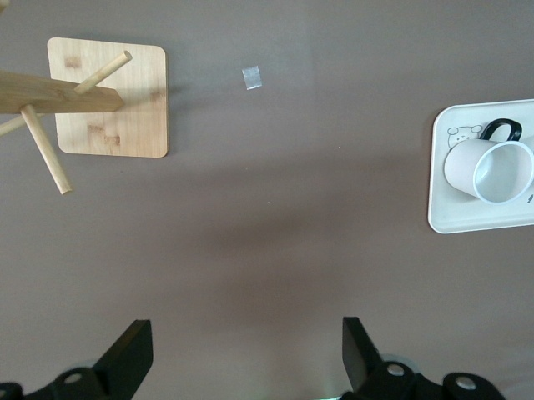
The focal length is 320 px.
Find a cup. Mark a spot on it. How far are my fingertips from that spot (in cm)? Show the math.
Where the fingertips would meet: at (249, 325), depth ≈ 16.4 cm
Cup: at (494, 171), depth ≈ 54.9 cm
Ahead = object depth - fingertip depth = 54.9 - 16.4 = 38.5 cm
Right of the fingertips ≈ 39.5 cm
Down from the fingertips ≈ -11.8 cm
Distance = √(ahead² + right² + down²) = √(38.5² + 39.5² + (-11.8)²) = 56.4 cm
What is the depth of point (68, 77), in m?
0.458
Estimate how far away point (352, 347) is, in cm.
13.1
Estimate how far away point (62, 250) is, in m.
0.537
